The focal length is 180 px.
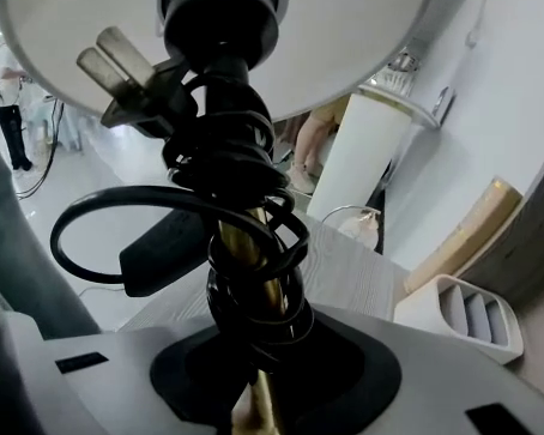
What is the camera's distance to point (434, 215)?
20.13 inches

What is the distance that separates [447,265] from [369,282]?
0.399 feet

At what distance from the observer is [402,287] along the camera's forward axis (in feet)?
0.849

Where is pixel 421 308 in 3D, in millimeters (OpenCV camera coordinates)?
(184, 117, 171)

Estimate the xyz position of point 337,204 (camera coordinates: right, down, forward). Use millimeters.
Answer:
(328, -65, 869)

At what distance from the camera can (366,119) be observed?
62.4 centimetres

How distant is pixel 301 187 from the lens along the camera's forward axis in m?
1.297

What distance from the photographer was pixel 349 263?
283 millimetres

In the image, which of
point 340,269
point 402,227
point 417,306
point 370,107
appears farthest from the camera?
point 402,227

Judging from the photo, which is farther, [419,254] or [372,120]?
[372,120]

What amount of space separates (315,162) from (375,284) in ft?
4.541

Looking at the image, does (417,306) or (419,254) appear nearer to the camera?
(417,306)

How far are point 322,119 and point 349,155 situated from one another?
507 mm

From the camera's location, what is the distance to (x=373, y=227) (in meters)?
0.493

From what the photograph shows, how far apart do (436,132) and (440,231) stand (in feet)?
2.451

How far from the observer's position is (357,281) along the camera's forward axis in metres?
0.259

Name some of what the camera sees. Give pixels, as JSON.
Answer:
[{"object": "brass stem", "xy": [248, 248]}]

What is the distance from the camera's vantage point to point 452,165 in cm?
48.6
